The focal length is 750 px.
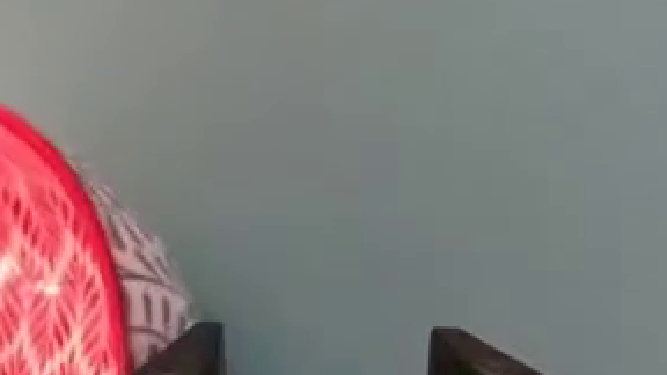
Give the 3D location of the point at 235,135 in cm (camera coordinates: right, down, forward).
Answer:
(-2.3, -1.2, 17.2)

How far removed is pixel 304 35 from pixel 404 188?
44 millimetres

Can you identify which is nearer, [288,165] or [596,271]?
[596,271]

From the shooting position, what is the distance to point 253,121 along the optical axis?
0.171 metres

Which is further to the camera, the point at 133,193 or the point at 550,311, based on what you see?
the point at 133,193

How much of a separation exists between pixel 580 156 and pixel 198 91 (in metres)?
0.087

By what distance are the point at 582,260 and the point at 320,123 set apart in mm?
60

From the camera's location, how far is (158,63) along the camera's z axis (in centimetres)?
18.4

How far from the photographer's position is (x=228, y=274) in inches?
6.43

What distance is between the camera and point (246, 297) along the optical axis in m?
0.160

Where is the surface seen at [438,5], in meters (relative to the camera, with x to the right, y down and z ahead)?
(0.022, -0.038, 0.164)

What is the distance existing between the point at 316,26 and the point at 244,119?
2.6cm

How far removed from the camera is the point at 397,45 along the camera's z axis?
16.4 centimetres

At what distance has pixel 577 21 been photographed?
153 mm

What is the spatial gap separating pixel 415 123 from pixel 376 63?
0.056ft

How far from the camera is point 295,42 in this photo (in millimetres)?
173

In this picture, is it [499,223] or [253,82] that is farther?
[253,82]

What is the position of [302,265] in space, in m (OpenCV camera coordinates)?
(-0.007, 0.016, 0.158)

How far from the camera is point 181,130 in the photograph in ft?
0.581

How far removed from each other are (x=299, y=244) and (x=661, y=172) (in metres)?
0.070

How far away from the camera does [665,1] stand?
14.8 centimetres
